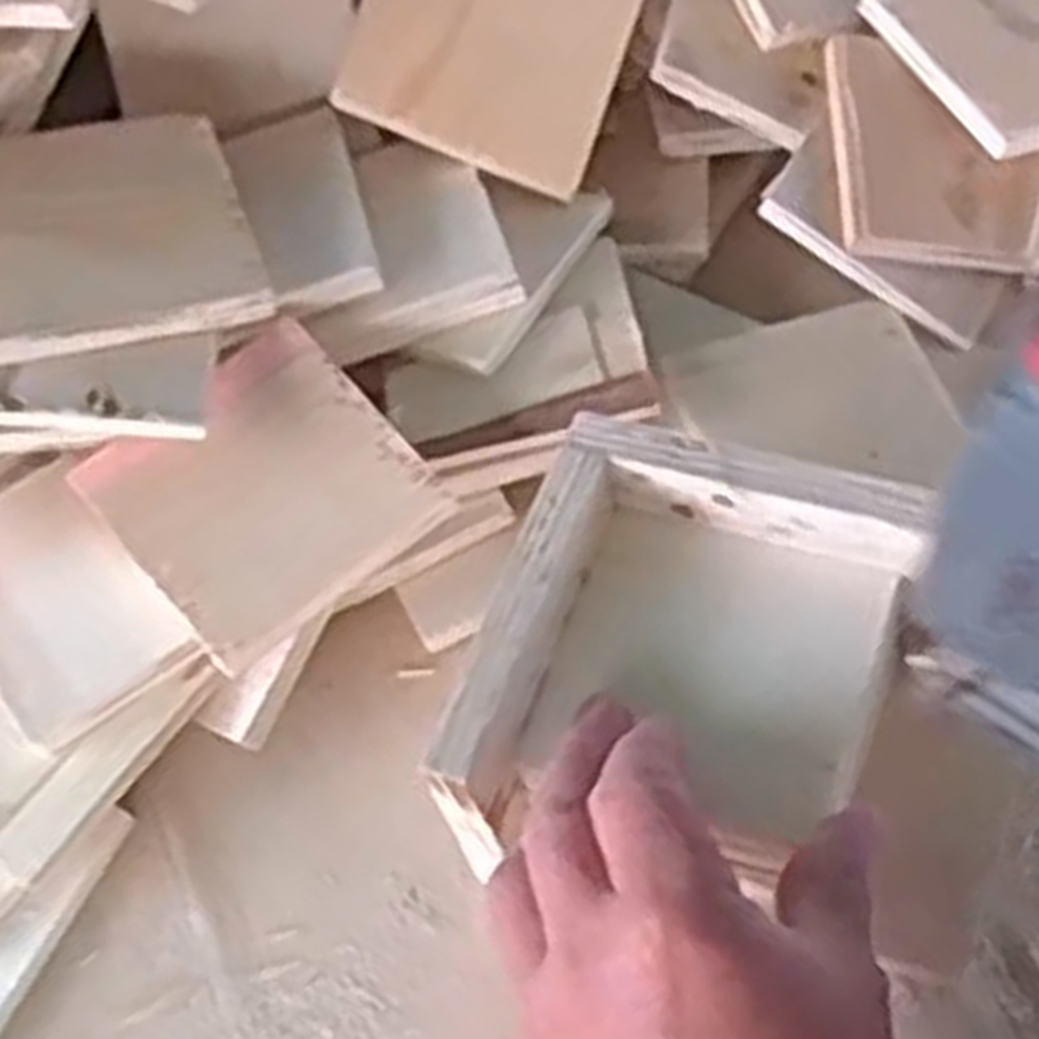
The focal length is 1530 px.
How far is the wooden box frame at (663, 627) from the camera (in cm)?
44.9
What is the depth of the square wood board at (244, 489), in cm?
50.9
